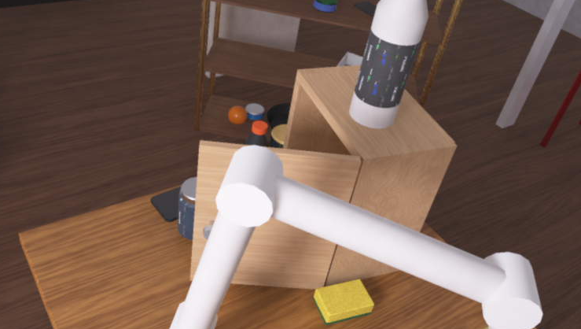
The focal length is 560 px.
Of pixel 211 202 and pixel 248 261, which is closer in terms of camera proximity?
pixel 211 202

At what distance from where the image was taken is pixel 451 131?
8.593 feet

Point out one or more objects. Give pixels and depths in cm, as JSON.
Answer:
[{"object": "sponge", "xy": [343, 301], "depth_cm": 97.4}]

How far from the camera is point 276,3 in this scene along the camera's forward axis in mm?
2013

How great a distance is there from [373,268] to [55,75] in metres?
1.953

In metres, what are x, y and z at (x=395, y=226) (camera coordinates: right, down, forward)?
(0.114, 0.067, 0.609)

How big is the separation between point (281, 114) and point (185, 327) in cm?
179.4

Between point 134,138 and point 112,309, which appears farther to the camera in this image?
point 134,138

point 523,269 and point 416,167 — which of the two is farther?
point 416,167

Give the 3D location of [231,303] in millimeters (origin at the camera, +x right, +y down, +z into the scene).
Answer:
(-102, 239, 970)

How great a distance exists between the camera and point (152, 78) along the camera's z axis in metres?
2.573

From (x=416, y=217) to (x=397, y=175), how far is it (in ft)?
0.449

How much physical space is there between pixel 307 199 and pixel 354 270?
475mm

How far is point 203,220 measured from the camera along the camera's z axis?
89.6 centimetres

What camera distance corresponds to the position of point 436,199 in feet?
7.297

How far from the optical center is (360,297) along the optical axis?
0.986m

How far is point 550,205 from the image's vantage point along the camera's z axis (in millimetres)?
2307

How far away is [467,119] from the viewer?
2.727m
